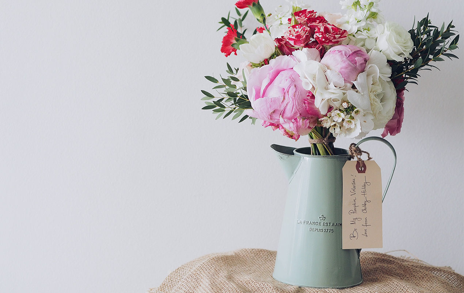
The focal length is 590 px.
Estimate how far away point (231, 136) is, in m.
1.167
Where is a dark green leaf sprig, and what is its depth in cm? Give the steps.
Position in the image: (424, 51)
Opposite edges: (395, 84), (451, 22)
Size in the image = √((451 - 395)² + (84 - 22)²) = 84 px
Actual size ≈ 12.7 cm
Depth = focal length × actual size / size in the image = 590 × 12.7 / 84 = 89.2 cm
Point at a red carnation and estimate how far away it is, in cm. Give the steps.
Position in the image: (329, 34)
Opposite edges: (314, 33), (347, 35)
Size in the image = √((347 - 314)² + (35 - 33)²) = 33 px
Actual size ≈ 4.6 cm
Depth = focal length × actual size / size in the image = 590 × 4.6 / 33 = 82.2 cm
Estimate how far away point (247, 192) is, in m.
1.172
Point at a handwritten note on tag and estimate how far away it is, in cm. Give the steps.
Position in the image: (362, 206)
Opposite edges: (362, 248), (364, 161)
Size in the image = √((364 - 362)² + (248 - 161)²) = 87 px
Actual size ≈ 12.9 cm
Depth = focal length × actual size / size in the image = 590 × 12.9 / 87 = 87.5 cm
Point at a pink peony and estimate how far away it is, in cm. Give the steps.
Position in the image: (280, 98)
Opposite edges: (262, 66), (303, 134)
Size in the image = √((303 - 262)² + (134 - 66)²) = 79 px
Actual size ≈ 11.0 cm
Depth = focal length × actual size / size in the image = 590 × 11.0 / 79 = 82.2 cm
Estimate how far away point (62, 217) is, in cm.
119.2
